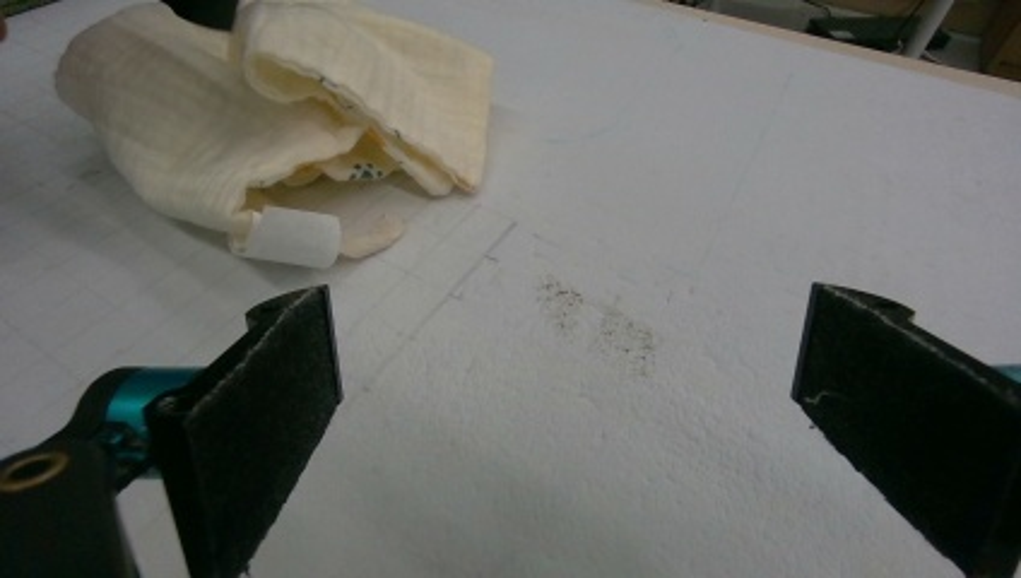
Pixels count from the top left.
the small white label at (287,237) depth	0.183 metres
the small white label at (287,237) major axis length	0.030 metres
